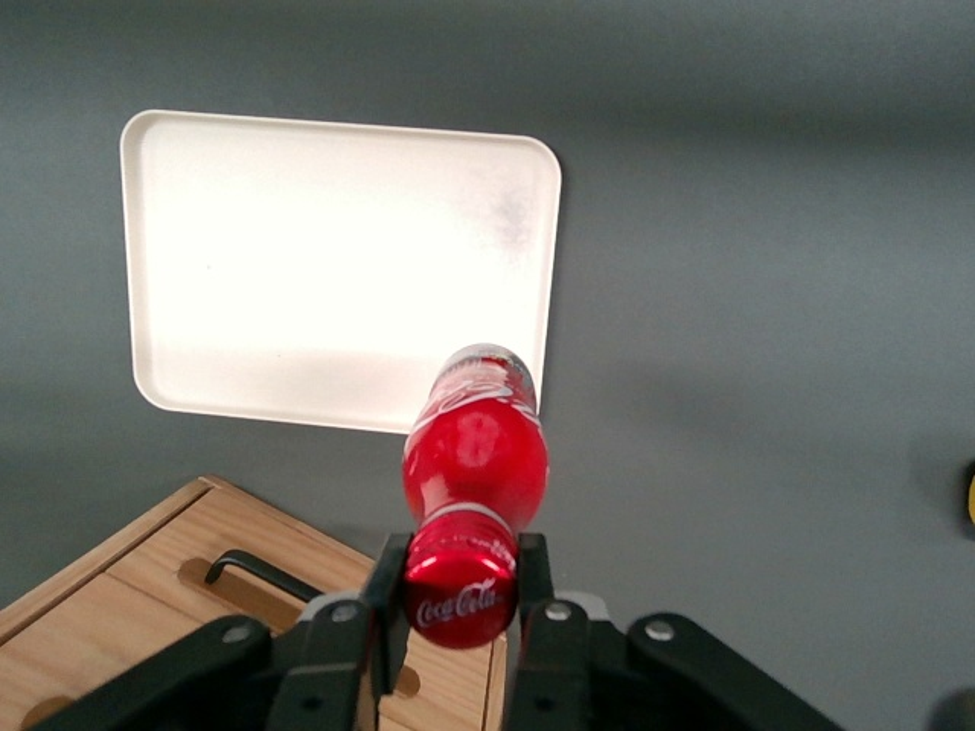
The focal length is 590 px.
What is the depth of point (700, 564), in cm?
56.8
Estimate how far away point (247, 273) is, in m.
0.526
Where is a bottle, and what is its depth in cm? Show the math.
Location: (476, 456)
Endpoints: (407, 496), (541, 496)
Apparent size = 541 - 407 = 134 px
Physical size ≈ 4.3 cm
Depth = focal length * physical size / apparent size = 590 * 4.3 / 134 = 18.9 cm
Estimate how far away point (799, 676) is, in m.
0.591
